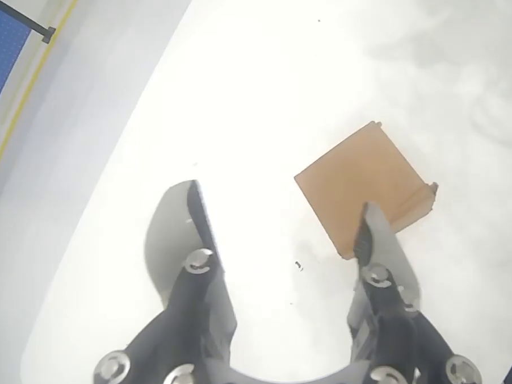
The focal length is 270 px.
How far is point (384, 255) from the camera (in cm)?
10.6
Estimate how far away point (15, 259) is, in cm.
189.8
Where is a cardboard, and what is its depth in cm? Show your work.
Pixel: (365, 168)
Opposite edges: (319, 220), (408, 161)
Size in the image = √((408 − 319)² + (220 − 161)²) = 107 px
Physical size ≈ 8.1 cm
Depth = focal length × physical size / size in the image = 270 × 8.1 / 107 = 20.4 cm
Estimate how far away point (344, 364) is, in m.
0.27
